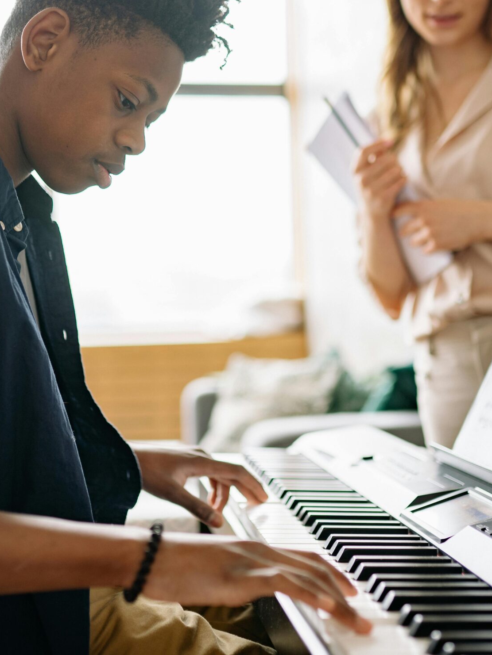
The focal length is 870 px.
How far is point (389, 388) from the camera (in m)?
3.059
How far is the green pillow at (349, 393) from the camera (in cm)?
356.6
